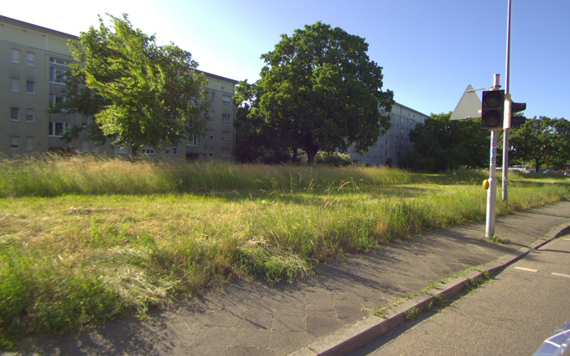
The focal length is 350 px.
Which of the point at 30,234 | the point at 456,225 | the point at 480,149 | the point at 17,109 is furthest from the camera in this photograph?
the point at 480,149

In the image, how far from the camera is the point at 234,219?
22.1ft

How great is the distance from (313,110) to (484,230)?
964 inches

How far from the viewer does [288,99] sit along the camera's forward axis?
3102 centimetres

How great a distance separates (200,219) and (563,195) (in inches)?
722

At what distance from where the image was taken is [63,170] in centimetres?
995

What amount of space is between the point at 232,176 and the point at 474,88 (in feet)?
30.2

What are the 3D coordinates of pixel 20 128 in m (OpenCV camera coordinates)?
(-25.45, -4.54, 32.90)

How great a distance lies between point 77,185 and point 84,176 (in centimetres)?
49

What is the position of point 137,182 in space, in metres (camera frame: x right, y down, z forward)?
(-4.83, 0.14, 11.39)

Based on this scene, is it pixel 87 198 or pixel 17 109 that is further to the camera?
pixel 17 109

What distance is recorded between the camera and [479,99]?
7771mm

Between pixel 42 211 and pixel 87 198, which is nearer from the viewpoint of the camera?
pixel 42 211

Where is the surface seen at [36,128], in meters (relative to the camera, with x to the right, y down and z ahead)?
(-24.63, -4.71, 33.93)

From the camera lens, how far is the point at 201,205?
8.61 m

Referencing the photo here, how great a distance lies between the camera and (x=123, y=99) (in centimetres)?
1443

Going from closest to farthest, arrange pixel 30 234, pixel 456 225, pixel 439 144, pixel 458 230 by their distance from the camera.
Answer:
pixel 30 234 < pixel 458 230 < pixel 456 225 < pixel 439 144

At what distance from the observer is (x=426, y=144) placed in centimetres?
6816

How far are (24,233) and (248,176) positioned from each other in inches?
395

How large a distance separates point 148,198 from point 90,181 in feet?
7.39

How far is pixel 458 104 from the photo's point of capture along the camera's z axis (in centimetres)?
807

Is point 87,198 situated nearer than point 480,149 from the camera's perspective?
Yes

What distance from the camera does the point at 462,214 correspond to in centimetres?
907
